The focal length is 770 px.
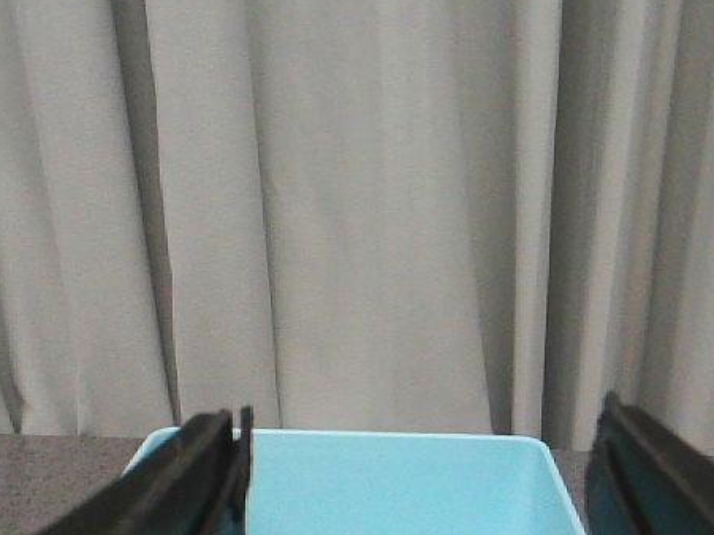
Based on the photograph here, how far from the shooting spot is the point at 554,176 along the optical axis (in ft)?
2.16

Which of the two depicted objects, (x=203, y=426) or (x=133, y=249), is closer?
(x=203, y=426)

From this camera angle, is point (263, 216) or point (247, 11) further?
point (263, 216)

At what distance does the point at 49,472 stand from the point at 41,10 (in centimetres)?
35.5

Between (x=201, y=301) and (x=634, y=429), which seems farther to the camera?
(x=201, y=301)

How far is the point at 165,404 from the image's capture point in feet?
2.29

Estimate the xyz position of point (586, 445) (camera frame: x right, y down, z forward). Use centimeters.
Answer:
(21.1, 16.4, 70.1)

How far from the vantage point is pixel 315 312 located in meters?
0.69

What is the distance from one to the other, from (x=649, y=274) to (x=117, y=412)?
1.598 feet

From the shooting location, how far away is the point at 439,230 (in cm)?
64.3

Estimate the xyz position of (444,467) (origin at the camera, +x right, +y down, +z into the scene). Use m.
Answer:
(0.054, 0.123, 0.475)

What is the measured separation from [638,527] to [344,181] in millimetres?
573

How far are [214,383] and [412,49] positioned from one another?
327 millimetres

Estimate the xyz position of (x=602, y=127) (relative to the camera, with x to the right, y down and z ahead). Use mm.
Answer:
(203, -116, 633)

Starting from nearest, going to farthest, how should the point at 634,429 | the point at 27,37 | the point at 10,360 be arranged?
the point at 634,429, the point at 27,37, the point at 10,360

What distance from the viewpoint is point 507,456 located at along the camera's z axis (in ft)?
1.54

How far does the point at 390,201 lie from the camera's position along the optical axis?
25.29 inches

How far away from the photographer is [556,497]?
1.345ft

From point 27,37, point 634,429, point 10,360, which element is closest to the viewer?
point 634,429

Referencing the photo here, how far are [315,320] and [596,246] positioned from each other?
25.3 cm

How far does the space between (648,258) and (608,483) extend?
618 millimetres

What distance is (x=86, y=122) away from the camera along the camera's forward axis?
0.63 metres

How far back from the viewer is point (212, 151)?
628mm
